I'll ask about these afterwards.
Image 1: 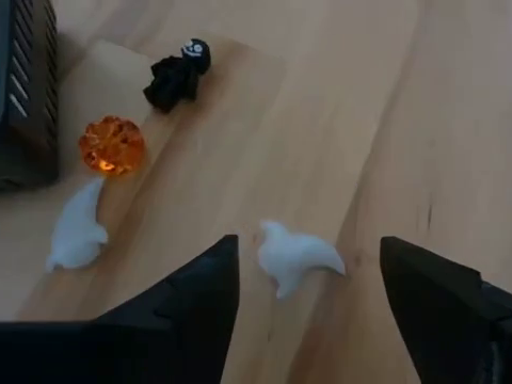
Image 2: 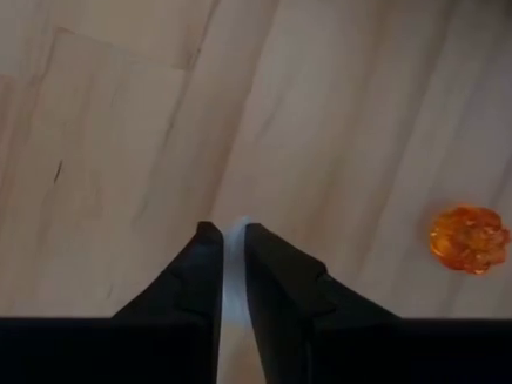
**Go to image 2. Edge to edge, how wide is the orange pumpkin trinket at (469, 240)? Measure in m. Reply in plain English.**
I'd say 0.025m.

